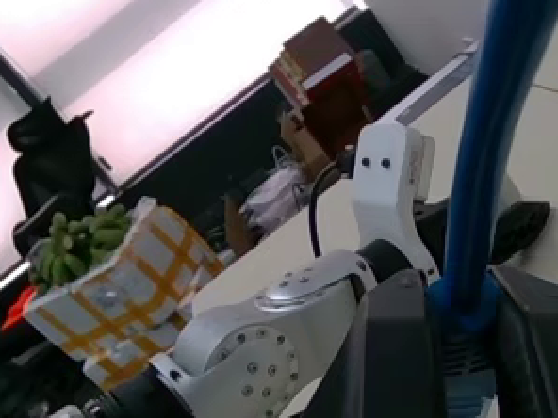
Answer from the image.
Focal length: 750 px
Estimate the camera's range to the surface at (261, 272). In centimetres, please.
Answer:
The depth is 70.6 cm.
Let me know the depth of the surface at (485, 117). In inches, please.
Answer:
It's about 2.6 in away.
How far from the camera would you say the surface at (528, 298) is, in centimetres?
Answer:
It's roughly 7.8 cm from the lens.
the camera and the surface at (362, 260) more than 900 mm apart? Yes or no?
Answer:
No.
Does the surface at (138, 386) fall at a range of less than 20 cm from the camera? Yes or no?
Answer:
No.
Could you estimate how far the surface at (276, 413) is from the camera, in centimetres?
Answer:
Roughly 37.6 cm from the viewpoint.
